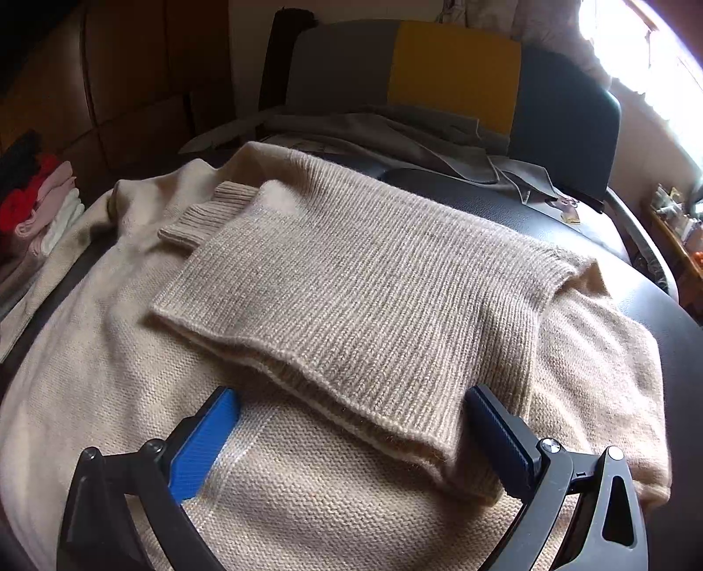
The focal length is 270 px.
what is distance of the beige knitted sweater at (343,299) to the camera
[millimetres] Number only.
138
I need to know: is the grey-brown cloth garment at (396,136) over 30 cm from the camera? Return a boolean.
True
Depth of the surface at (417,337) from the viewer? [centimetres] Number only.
12.4
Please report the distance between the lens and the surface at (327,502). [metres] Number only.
0.087
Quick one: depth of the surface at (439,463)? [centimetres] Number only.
9.3
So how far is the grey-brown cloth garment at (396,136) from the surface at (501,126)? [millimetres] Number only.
370
